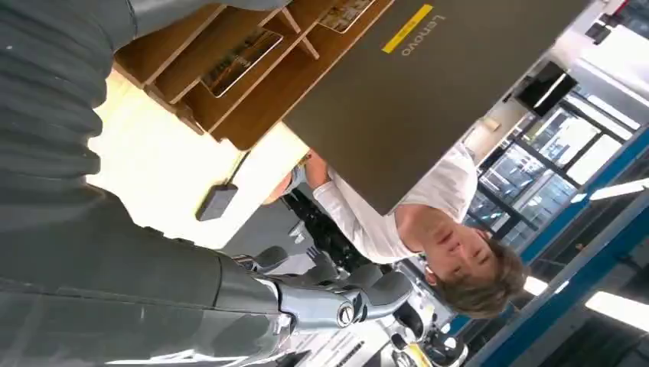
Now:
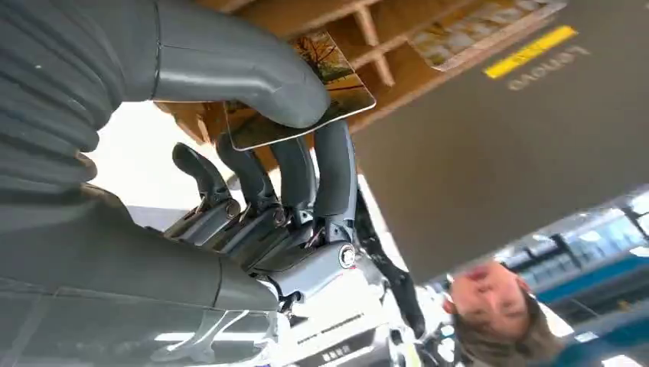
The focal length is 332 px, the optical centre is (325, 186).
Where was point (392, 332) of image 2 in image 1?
[393, 338]
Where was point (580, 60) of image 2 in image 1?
[442, 24]
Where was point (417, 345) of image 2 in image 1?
[420, 344]
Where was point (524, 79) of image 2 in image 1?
[410, 46]
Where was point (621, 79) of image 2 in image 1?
[471, 28]
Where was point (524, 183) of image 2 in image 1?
[433, 114]
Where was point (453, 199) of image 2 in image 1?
[388, 143]
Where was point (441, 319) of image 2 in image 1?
[434, 312]
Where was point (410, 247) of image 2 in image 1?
[368, 189]
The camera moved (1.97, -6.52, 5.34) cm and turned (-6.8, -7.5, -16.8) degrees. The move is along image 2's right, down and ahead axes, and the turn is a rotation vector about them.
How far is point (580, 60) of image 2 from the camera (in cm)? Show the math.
In image 1: (442, 24)
Lens distortion: small
Corrected for the turn = (442, 24) rotated by (6.8, 7.5, 16.8) degrees = (558, 13)
Disparity in y = 13 - 60 = -47 px
Pixels from centre = 13 - 186 = -173 px
Depth = (focal length * move down - pixels from centre * move ahead) / disparity = (332 * (-6.52) - (-173) * 5.34) / (-47) = (-2164.64 - (-923.82)) / (-47) = -1240.82 / (-47) = 26.4 cm
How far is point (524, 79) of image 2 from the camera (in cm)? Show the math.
In image 1: (410, 46)
Lens distortion: small
Corrected for the turn = (410, 46) rotated by (6.8, 7.5, 16.8) degrees = (512, 30)
Disparity in y = 30 - 79 = -49 px
Pixels from centre = 30 - 186 = -156 px
Depth = (focal length * move down - pixels from centre * move ahead) / disparity = (332 * (-6.52) - (-156) * 5.34) / (-49) = (-2164.64 - (-833.04)) / (-49) = -1331.6 / (-49) = 27.2 cm
